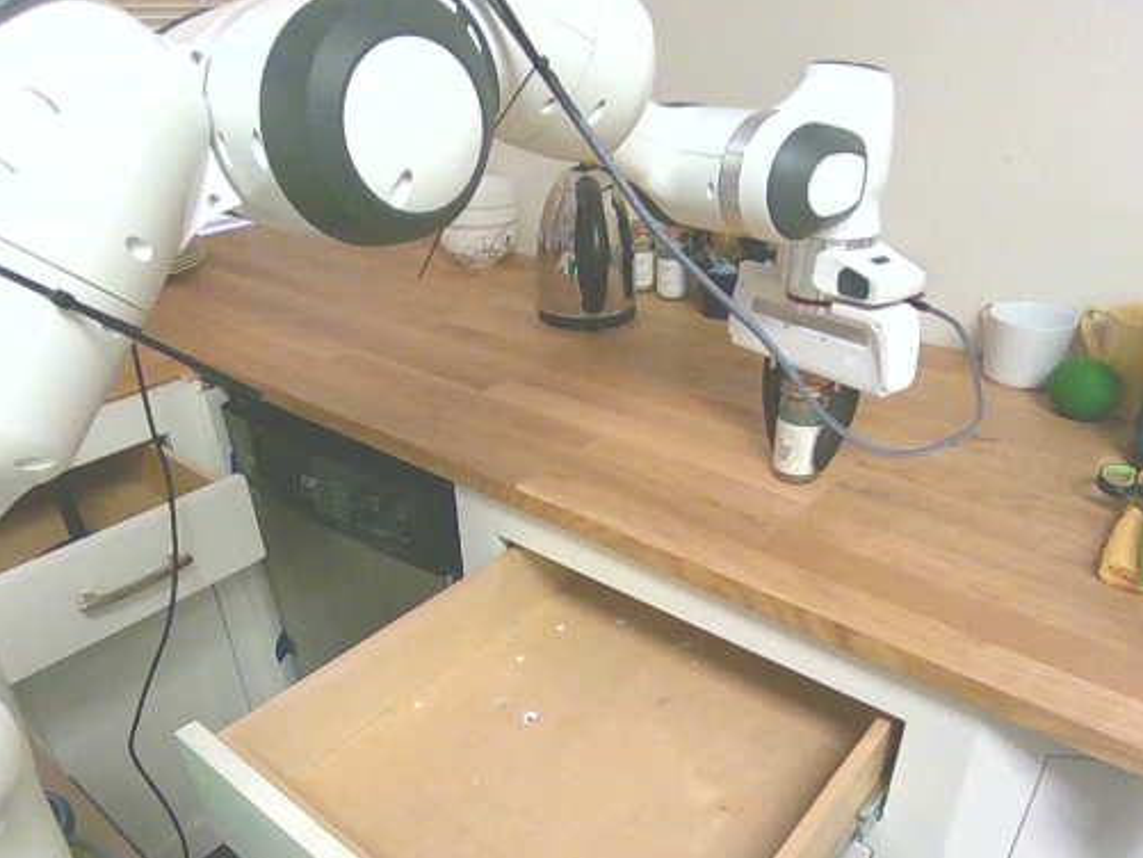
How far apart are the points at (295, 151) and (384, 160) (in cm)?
3.6
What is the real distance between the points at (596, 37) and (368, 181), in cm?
19.0
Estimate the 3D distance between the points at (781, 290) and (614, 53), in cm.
37.0
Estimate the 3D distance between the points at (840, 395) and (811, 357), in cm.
4.5
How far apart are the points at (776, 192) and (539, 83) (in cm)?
24.5
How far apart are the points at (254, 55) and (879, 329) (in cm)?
52.7
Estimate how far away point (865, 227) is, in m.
0.737
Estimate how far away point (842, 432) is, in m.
0.828
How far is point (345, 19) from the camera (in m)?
0.346
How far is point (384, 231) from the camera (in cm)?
38.7
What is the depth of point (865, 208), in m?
0.732
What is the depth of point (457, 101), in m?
0.372
